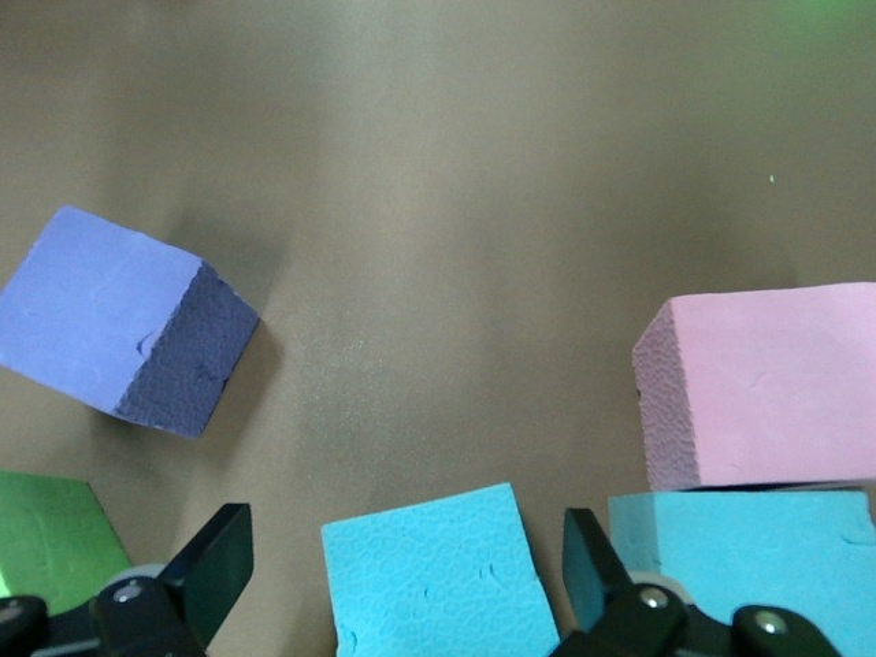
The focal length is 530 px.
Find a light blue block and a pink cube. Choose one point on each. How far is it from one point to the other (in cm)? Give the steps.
Light blue block: pixel (430, 581), depth ≈ 14.9 cm
Pink cube: pixel (756, 382), depth ≈ 15.8 cm
Gap across the image ≈ 11.2 cm
Depth gap = 15.8 − 14.9 = 0.9 cm
Straight-line distance = √(gap across the image² + depth gap²) = √(11.2² + 0.9²) = 11.2 cm
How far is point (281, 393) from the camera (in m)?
0.223
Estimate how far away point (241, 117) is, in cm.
27.0
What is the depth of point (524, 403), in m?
0.219
